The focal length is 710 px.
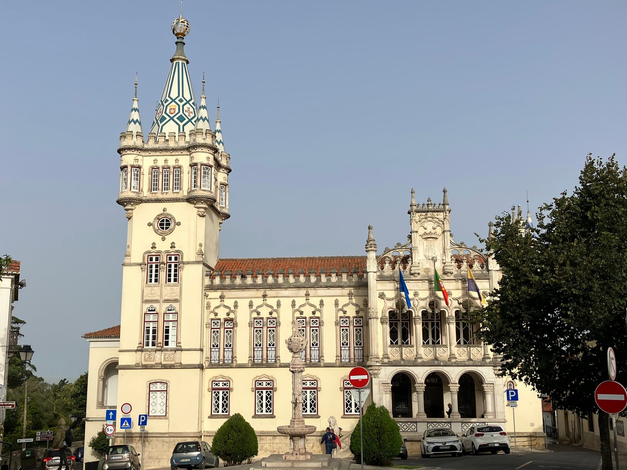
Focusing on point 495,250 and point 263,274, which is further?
point 263,274

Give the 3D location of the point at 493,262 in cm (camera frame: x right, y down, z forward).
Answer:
(1146, 173, 4542)

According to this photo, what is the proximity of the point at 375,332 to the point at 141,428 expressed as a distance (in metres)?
15.5

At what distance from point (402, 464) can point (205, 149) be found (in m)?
24.4

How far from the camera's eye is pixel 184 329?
4521 centimetres

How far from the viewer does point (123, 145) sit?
155 feet

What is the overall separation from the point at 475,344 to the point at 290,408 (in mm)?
12267

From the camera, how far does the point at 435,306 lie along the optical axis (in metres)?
45.7

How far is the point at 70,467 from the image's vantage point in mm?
32094

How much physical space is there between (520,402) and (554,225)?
22.3 metres

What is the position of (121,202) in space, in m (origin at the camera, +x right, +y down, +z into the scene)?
(-12.66, -2.17, 46.78)

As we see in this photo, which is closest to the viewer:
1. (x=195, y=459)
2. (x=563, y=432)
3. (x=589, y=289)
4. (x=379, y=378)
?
(x=589, y=289)

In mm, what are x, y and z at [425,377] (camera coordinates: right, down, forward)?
(6931, 8830, 44029)

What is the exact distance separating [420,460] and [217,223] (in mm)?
22952

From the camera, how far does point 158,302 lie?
149ft

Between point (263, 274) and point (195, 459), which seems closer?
point (195, 459)

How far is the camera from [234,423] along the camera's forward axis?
3916 cm

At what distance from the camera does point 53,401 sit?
73.2m

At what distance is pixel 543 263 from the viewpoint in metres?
24.2

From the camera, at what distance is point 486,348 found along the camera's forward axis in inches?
1745

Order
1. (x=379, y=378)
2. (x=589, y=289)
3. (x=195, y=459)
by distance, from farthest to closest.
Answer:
(x=379, y=378) > (x=195, y=459) > (x=589, y=289)

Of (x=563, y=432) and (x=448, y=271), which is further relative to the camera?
(x=563, y=432)

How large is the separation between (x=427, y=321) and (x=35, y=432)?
28143 millimetres
